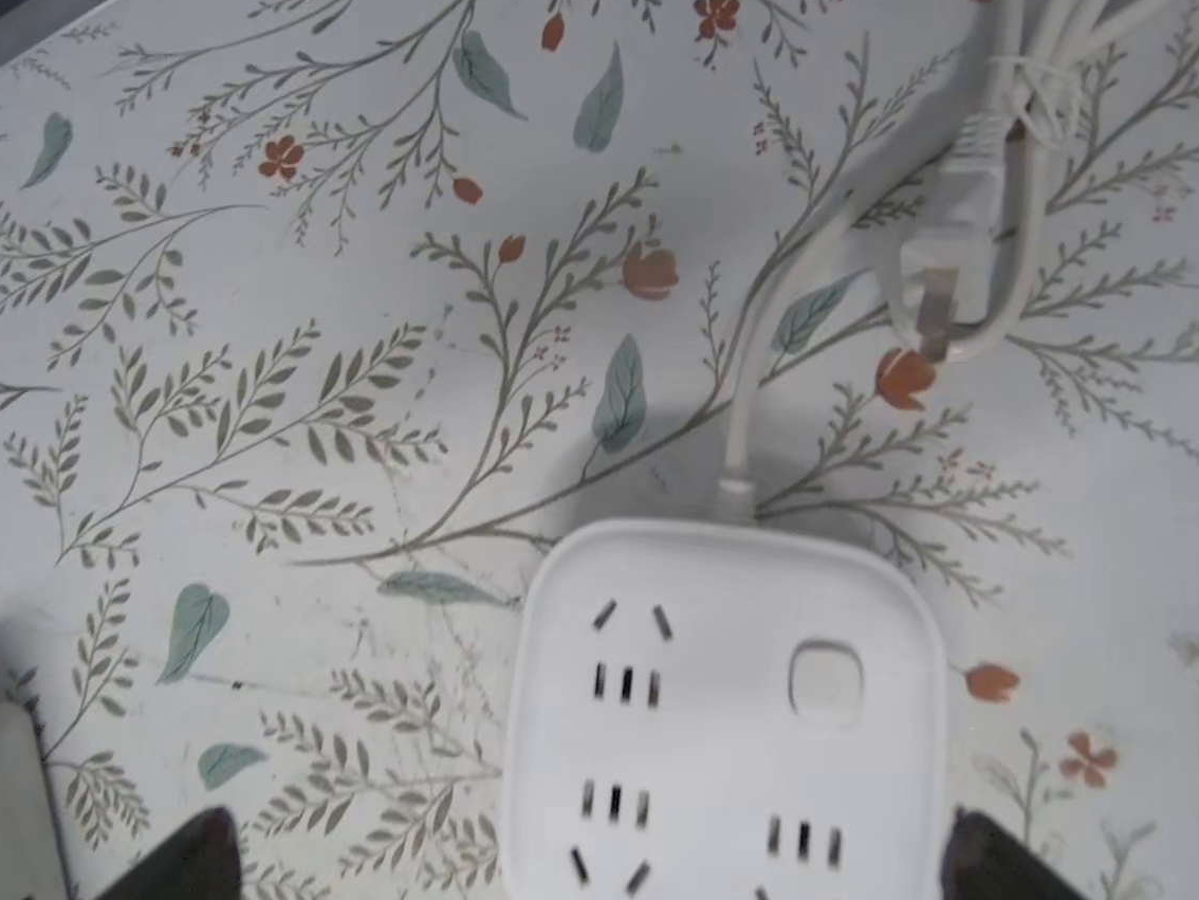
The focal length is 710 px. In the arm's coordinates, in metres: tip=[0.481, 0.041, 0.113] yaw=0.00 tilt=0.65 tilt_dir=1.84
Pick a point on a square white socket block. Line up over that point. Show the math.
Square white socket block: pixel (724, 771)
Spot straight below the gripper: (646, 727)
Offset right in the image ≈ 0.018 m
Offset up in the image ≈ -0.008 m
Image right, in the arm's axes = (cos(yaw), sin(yaw)) = (cos(0.00), sin(0.00)) = (1.000, 0.000)
Image up, in the arm's axes = (-sin(yaw), cos(yaw)) = (0.000, 1.000)
Move = offset right × image right + offset up × image up = 0.018 × (1.000, 0.000) + (-0.008) × (0.000, 1.000) = (0.018, -0.008) m
New position = tip + move = (0.481, 0.041) + (0.018, -0.008) = (0.499, 0.033) m
Length of the move = √(0.018² + (-0.008)²) = 0.01970 m
Lined up before moving (within 0.02 m)? 0.01970 < 0.02, so yes
